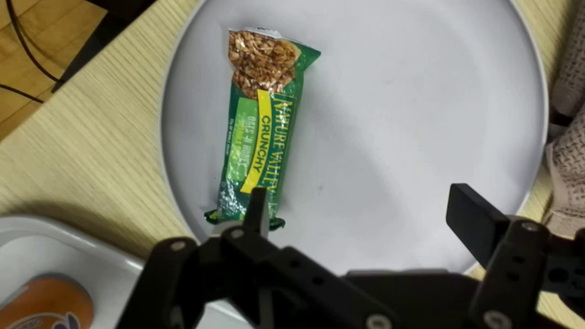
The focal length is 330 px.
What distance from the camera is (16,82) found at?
34.91 inches

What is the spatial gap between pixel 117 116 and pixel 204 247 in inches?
6.21

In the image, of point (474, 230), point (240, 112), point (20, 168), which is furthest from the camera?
point (20, 168)

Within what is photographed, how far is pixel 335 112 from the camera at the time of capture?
0.234 metres

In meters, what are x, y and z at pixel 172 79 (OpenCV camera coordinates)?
(-0.079, -0.052, 0.213)

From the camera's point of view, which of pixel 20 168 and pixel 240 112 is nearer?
pixel 240 112

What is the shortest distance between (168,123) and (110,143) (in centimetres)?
4.8

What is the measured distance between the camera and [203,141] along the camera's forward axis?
0.230 metres

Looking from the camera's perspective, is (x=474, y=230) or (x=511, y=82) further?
(x=511, y=82)

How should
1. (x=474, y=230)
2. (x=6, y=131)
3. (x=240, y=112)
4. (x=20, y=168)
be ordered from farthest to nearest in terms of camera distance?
1. (x=6, y=131)
2. (x=20, y=168)
3. (x=240, y=112)
4. (x=474, y=230)

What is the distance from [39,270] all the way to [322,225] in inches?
8.20

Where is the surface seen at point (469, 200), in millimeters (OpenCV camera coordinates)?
(73, 17, 139)

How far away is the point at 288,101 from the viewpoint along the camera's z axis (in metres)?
0.208

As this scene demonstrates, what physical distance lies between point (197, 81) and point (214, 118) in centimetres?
2.7

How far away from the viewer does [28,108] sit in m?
0.904

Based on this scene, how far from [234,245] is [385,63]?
0.176 m

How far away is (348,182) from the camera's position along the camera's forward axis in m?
0.245

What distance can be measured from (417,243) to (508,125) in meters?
0.109

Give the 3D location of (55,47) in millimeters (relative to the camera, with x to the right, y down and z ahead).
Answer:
(-627, -296, 873)

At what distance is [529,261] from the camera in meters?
0.088

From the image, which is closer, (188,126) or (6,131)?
(188,126)

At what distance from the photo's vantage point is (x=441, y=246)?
0.847ft

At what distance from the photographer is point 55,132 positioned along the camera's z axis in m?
0.227
